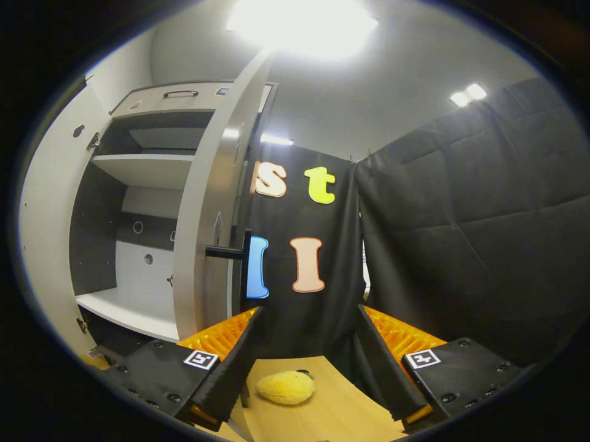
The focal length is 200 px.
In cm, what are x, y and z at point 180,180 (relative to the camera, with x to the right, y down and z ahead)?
(-37.9, -15.1, 55.7)

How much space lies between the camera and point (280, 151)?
3.420 ft

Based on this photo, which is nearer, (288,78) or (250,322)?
(250,322)

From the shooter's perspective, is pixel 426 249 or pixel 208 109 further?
pixel 426 249

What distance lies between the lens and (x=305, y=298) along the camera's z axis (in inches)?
33.46

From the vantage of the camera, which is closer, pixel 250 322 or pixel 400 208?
pixel 250 322

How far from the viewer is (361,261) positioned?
0.946m

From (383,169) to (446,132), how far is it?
0.418m

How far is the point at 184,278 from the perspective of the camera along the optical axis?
11.0 centimetres

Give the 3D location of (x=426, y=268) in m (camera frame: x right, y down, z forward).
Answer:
(0.485, 0.201, 0.588)

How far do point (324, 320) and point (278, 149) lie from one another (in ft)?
3.502

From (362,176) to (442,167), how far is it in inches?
20.39

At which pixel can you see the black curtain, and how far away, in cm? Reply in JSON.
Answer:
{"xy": [469, 233], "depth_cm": 44.8}

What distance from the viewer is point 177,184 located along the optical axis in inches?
23.27

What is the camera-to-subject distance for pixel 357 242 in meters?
0.979

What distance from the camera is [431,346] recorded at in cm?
6.7

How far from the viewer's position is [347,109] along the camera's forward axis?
1.434 meters

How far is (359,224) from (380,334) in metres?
0.979
